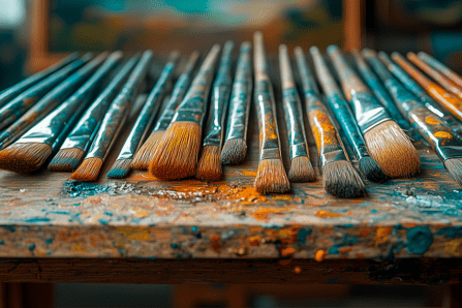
Question: The paintbrush bristle seen at (21, 157) — depth?
[1] 0.072 meters [2] 0.325 meters [3] 0.153 meters
Answer: 2

Question: The brush tip seen at (342, 180) — depth?
[1] 0.031 meters [2] 0.065 meters [3] 0.140 meters [4] 0.298 meters
Answer: 4

Question: The paintbrush seen at (268, 127) — depth?
[1] 0.229 meters [2] 0.088 meters [3] 0.369 meters [4] 0.141 meters
Answer: 3

Question: Point (49, 171) — depth?
[1] 0.223 meters [2] 0.097 meters [3] 0.339 meters [4] 0.147 meters
Answer: 3

Question: Point (225, 155) — depth?
[1] 0.169 meters [2] 0.342 meters
Answer: 2

Question: Point (125, 234) — depth?
[1] 0.277 meters [2] 0.403 meters
Answer: 1

Question: Can you tell how far point (338, 193) is from the camera?
[1] 0.298 meters [2] 0.211 meters [3] 0.149 meters [4] 0.106 meters
Answer: 1

